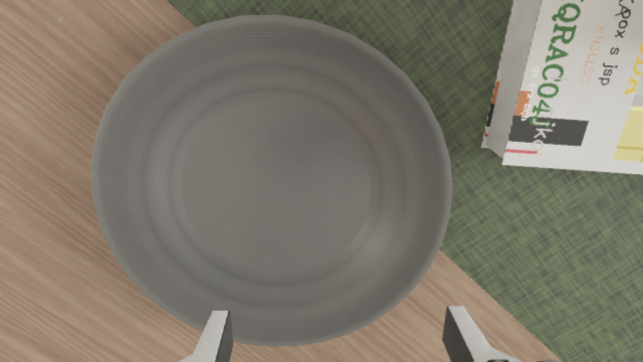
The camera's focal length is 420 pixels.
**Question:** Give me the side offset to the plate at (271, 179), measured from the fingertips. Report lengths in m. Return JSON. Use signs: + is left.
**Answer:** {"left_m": 0.030}

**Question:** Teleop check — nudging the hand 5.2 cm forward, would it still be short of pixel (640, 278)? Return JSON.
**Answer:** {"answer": true}

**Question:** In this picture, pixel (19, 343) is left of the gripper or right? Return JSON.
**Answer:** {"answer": "left"}

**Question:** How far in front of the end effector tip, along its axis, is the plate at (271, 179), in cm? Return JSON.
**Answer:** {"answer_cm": 9.2}

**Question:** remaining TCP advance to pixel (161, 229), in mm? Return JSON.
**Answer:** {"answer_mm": 87}

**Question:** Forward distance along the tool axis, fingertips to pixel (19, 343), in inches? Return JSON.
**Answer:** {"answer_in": 3.9}

